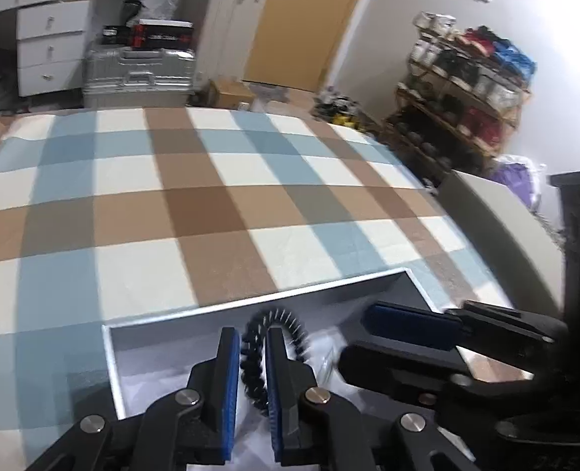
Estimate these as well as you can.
Looking through the camera, pixel (283, 55) is about 197.4 cm away.
Comparing pixel (301, 53) and pixel (23, 323), the smaller distance from the camera belongs to pixel (23, 323).
Going straight from pixel (44, 346) to pixel (23, 323) covers 2.4 cm.
Looking at pixel (133, 318) and pixel (442, 298), what sits nearer the lens is pixel (133, 318).
